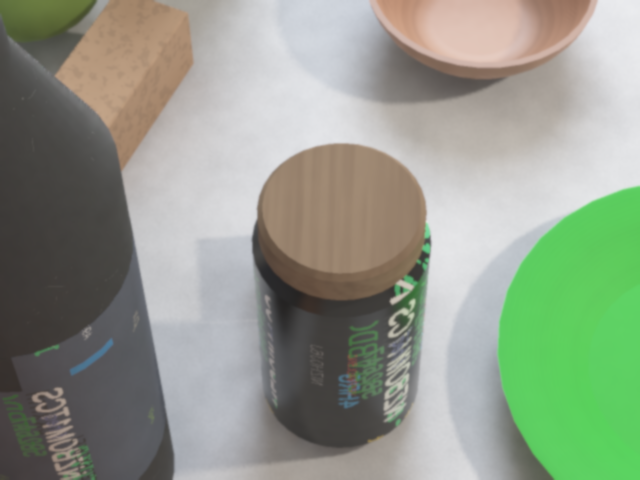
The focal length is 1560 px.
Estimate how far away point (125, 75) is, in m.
0.660
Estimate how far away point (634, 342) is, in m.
0.621
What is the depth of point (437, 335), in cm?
62.8
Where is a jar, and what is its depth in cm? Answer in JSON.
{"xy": [341, 292], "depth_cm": 50.6}
